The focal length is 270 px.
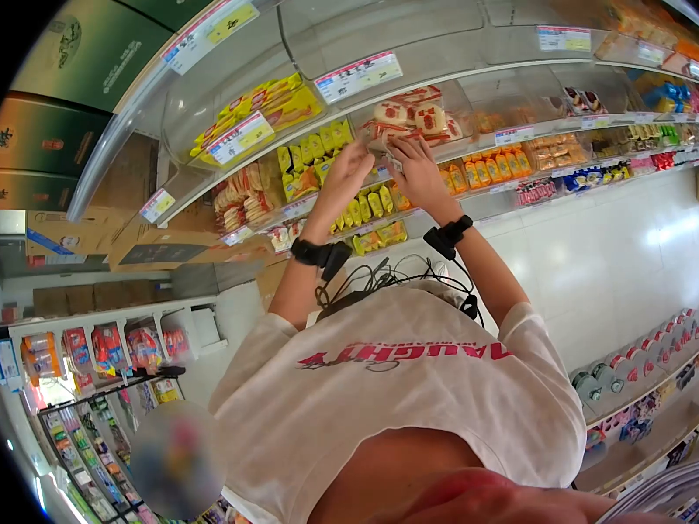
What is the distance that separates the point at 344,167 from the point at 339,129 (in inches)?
11.11

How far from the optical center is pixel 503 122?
72.7cm

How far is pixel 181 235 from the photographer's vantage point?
652 millimetres

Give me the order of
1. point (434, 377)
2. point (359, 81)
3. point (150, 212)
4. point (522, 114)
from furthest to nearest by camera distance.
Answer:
1. point (522, 114)
2. point (150, 212)
3. point (359, 81)
4. point (434, 377)

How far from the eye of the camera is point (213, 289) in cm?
217.4

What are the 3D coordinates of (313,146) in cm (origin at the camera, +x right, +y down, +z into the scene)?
(-9.8, -29.5, 64.3)

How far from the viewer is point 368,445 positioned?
0.171 meters

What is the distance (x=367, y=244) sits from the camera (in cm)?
113.1

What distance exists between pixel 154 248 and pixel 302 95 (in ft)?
2.258

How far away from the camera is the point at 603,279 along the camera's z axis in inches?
43.90

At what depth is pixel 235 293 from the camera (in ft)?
6.424

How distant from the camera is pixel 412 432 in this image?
6.80 inches

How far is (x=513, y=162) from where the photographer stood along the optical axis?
27.98 inches

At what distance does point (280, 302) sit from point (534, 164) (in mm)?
839

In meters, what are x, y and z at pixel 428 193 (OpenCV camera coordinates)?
(0.139, -0.124, 0.455)

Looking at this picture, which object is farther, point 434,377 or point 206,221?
point 206,221

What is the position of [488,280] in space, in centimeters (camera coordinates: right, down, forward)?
(24.2, 3.1, 42.6)

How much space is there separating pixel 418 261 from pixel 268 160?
73.2cm

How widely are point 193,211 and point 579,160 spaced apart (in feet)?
4.238

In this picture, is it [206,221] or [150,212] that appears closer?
[150,212]

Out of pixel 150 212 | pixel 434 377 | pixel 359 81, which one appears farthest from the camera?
pixel 150 212

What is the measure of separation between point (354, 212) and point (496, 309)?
0.567 metres
